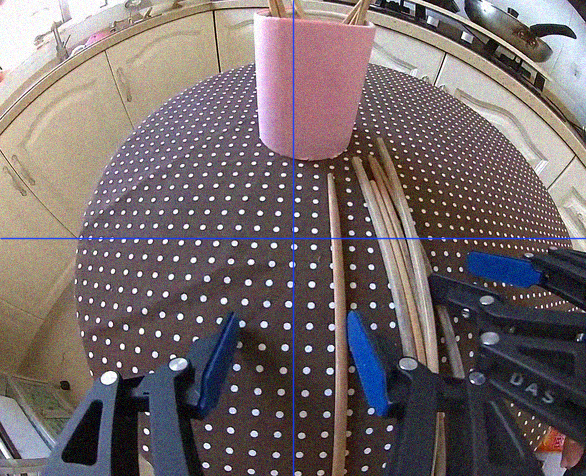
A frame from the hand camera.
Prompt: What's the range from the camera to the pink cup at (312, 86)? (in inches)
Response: 5.0 inches

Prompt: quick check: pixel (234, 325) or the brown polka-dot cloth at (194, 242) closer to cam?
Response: Pixel (234, 325)

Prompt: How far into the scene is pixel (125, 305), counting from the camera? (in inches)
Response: 4.7 inches

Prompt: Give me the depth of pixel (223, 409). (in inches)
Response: 3.8 inches

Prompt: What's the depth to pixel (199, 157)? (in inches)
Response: 7.2 inches

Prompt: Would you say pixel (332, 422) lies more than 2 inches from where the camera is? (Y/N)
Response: Y

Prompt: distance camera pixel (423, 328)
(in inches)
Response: 4.6 inches

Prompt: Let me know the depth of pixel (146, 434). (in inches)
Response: 3.3 inches

